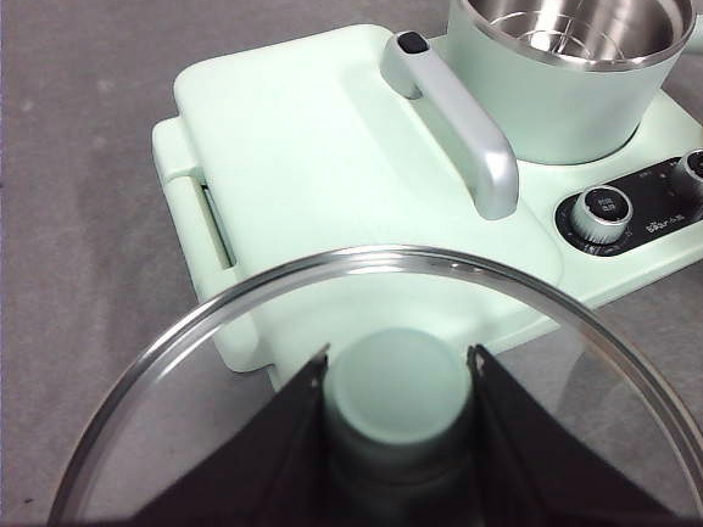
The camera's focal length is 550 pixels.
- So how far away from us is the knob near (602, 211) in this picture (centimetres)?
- I'd estimate 34.2 cm.
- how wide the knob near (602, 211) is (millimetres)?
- It's about 33 mm across.
